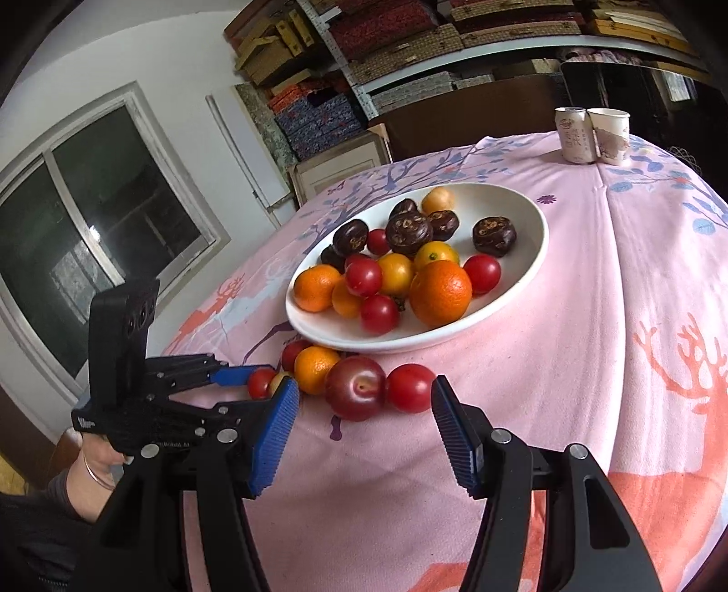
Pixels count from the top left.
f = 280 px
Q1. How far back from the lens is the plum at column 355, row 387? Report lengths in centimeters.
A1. Roughly 15.6 cm.

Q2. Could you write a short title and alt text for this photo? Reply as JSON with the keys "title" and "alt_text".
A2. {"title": "Grippers at the Fruit Table", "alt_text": "Black grippers with blue pads reach toward small red and orange fruits beside a white dish of mixed fruit on a pink patterned tablecloth."}

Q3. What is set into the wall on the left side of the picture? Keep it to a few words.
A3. A window with a pale frame

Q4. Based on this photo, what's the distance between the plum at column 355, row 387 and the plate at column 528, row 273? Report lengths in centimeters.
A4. Roughly 12.6 cm.

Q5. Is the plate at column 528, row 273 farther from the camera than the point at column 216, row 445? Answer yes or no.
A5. Yes.

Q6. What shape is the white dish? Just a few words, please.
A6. Round, with a raised rim

